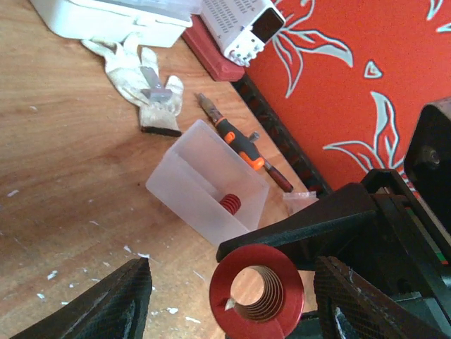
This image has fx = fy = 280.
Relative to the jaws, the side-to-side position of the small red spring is 0.3cm left.
